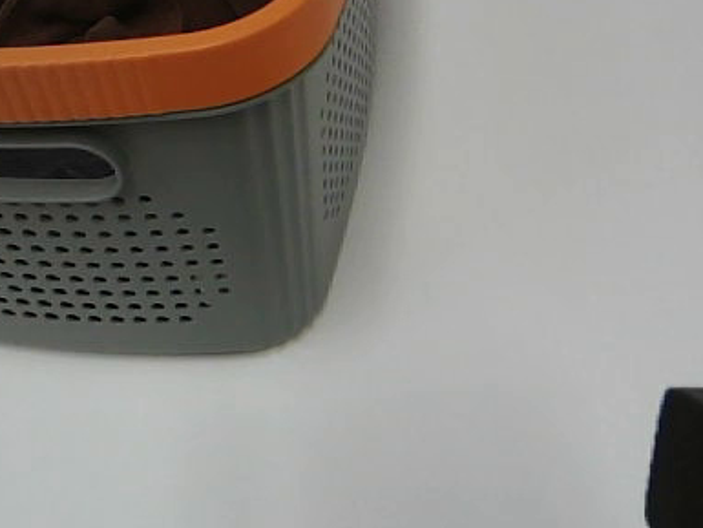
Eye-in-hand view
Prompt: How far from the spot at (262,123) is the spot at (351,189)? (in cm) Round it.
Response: 17 centimetres.

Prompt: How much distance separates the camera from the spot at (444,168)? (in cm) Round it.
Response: 49 centimetres.

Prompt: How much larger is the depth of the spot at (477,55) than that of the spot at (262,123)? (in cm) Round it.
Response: 25 centimetres.

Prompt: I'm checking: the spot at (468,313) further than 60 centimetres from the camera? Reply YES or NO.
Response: NO.

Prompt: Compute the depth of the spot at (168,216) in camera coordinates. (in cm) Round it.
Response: 33 centimetres.

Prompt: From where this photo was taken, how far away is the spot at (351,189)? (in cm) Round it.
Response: 47 centimetres.

